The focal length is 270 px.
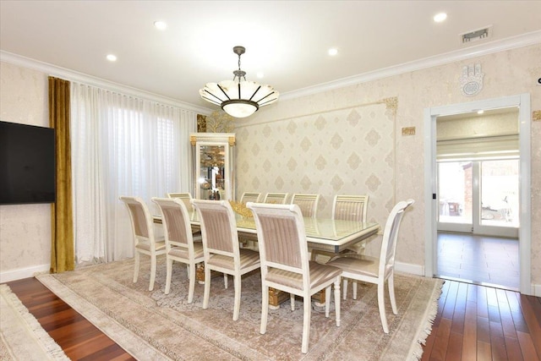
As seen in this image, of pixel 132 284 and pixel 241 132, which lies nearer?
pixel 132 284

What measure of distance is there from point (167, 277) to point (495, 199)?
23.1 feet

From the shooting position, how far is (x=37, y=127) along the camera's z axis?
3438mm

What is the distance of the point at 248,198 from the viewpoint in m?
4.22

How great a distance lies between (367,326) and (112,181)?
3922mm

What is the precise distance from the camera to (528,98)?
2877mm

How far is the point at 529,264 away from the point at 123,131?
549 centimetres

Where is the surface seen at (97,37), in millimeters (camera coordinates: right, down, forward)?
(-1795, -1484, 2836)

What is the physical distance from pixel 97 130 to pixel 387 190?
4220 millimetres

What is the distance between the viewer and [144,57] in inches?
129

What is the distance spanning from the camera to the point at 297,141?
15.0ft

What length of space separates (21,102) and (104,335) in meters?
3.11

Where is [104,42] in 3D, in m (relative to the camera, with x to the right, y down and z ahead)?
(-1.79, -1.48, 2.94)

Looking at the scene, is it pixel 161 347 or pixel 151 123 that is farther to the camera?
pixel 151 123

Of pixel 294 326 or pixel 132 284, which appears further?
pixel 132 284

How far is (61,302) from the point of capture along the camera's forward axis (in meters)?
2.68

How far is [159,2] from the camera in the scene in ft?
7.49

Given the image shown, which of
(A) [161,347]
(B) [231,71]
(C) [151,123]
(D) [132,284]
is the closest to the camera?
(A) [161,347]

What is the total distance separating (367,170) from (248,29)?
240 cm

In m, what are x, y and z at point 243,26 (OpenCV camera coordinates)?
(-0.27, -1.50, 2.65)

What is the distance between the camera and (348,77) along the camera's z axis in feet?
13.0

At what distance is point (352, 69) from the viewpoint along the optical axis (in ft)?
12.2

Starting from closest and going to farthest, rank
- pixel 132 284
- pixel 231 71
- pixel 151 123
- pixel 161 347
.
1. pixel 161 347
2. pixel 132 284
3. pixel 231 71
4. pixel 151 123
